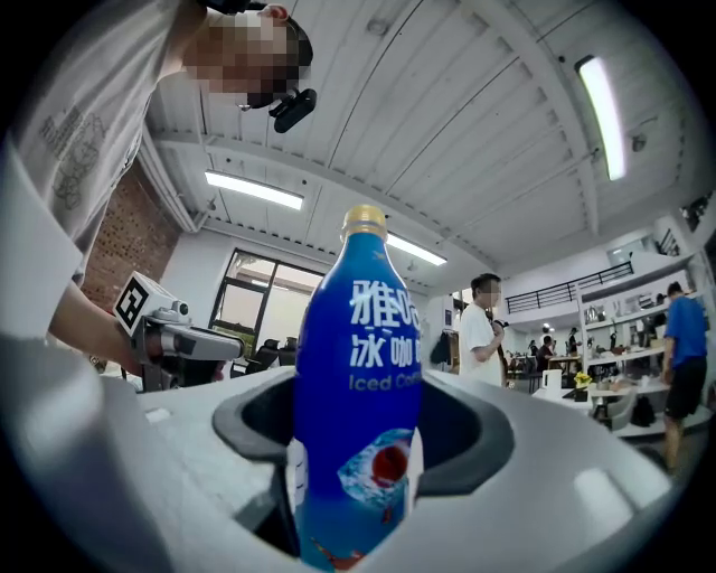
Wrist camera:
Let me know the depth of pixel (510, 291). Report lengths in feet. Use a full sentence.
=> Along the camera's viewing axis, pixel (510, 291) is 21.3 feet out.
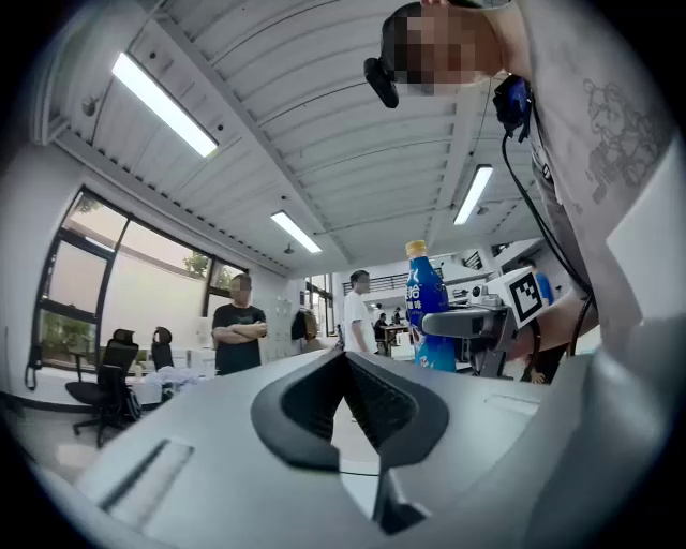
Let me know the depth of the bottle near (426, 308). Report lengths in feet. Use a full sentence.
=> Along the camera's viewing axis, the bottle near (426, 308) is 0.7 feet out.
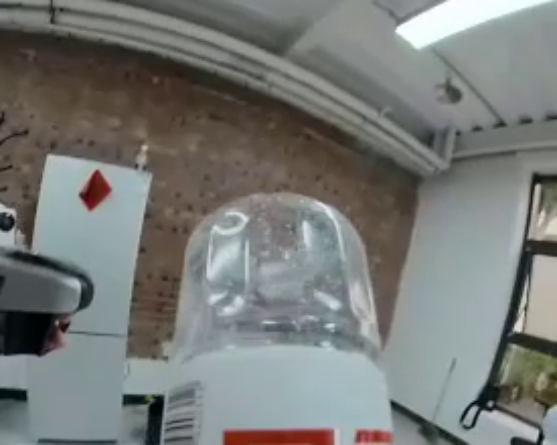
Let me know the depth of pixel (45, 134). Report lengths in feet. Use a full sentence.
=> Along the camera's viewing axis, pixel (45, 134) is 6.2 feet out.
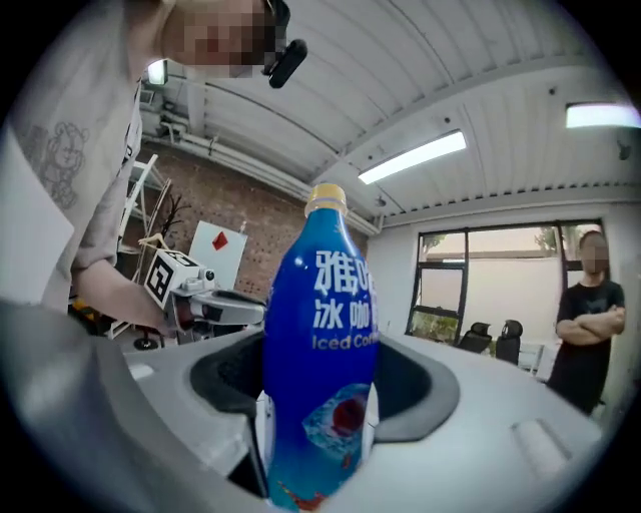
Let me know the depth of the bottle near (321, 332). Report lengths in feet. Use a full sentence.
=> Along the camera's viewing axis, the bottle near (321, 332) is 0.2 feet out.
